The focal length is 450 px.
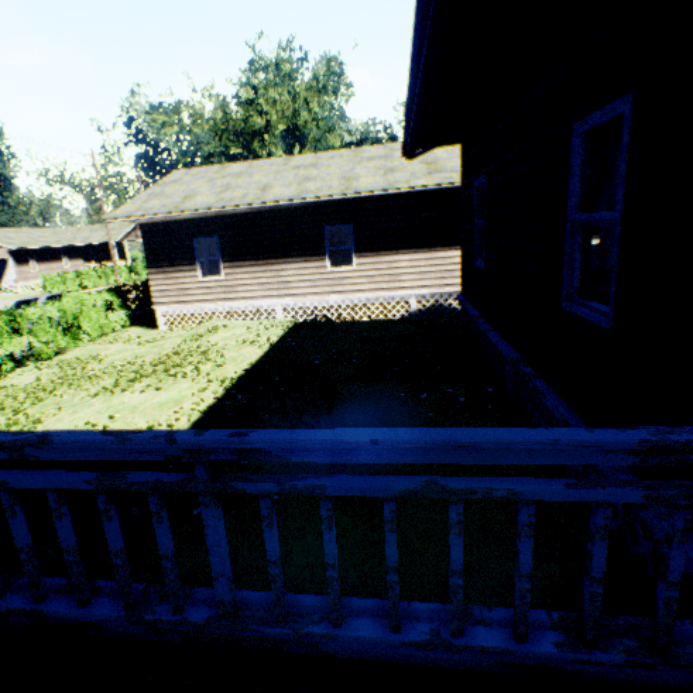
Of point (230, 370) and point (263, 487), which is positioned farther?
point (230, 370)

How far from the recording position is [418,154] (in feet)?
36.9

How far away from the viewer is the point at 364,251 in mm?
16295

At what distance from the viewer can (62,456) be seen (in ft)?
6.28

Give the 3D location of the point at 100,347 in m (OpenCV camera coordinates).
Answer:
(-8.88, 0.04, 15.64)

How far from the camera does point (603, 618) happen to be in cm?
210

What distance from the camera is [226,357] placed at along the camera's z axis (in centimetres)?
1014

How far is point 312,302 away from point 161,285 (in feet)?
19.8

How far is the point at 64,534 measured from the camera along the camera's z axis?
6.72 feet

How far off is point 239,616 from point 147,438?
0.99 metres

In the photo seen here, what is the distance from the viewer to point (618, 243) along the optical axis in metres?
3.38

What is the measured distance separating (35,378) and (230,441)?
12.7 metres

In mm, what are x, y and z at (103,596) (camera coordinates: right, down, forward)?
(-1303, 1340, 2285)

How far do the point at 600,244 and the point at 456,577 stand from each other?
11.0 meters

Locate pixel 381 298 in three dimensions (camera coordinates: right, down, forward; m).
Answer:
(1.25, -1.75, 16.74)

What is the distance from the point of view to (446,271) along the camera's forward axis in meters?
16.2

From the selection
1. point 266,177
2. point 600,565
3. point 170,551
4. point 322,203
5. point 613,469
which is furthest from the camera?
point 266,177

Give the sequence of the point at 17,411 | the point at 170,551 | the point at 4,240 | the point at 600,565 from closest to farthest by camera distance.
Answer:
1. the point at 600,565
2. the point at 170,551
3. the point at 17,411
4. the point at 4,240

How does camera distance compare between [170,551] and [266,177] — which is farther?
[266,177]

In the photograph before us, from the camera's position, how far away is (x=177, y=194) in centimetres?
1729

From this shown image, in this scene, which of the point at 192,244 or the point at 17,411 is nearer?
the point at 17,411

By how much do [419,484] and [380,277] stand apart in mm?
15021

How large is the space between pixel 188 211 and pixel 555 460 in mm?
15716
